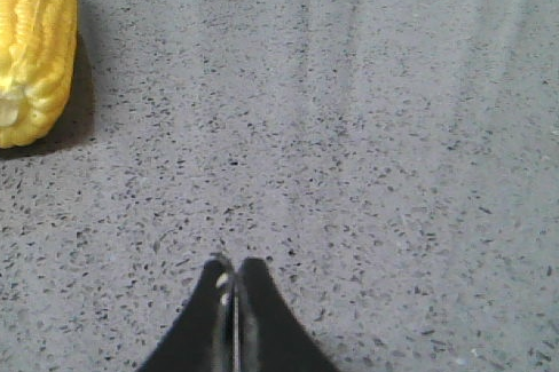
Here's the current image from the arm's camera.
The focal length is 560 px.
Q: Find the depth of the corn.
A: 20.1 cm
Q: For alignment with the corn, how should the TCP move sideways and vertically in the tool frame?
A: left by 7.9 cm, up by 3.6 cm
